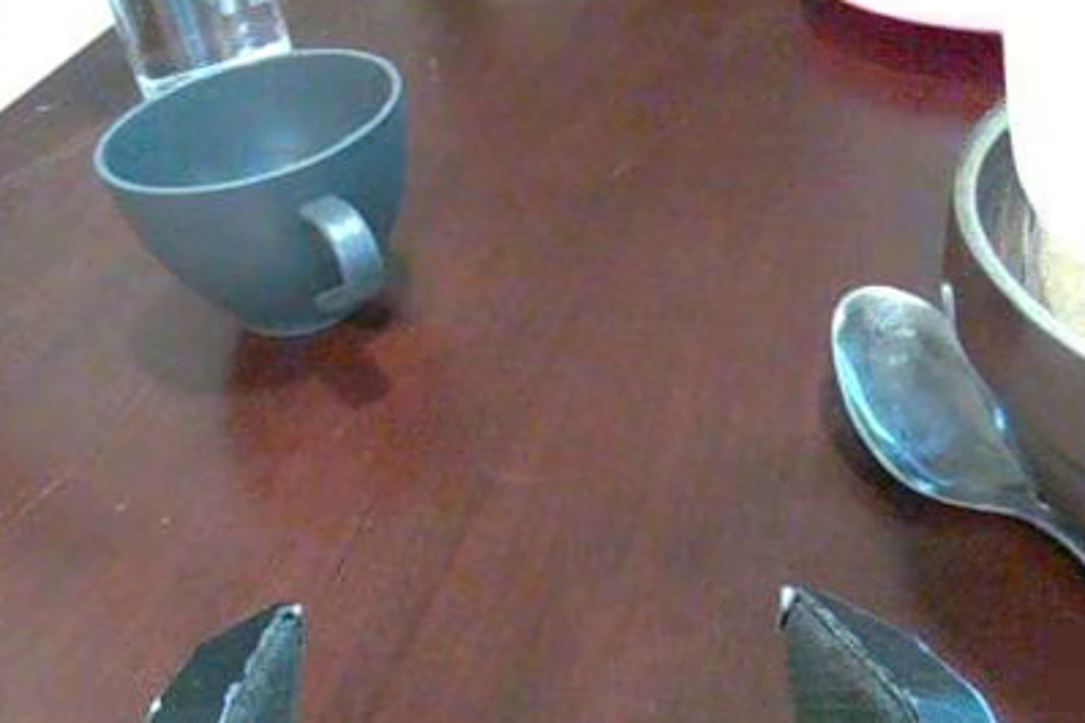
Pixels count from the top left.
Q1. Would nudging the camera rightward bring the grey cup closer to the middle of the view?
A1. no

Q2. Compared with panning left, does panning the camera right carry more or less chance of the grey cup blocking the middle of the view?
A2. less

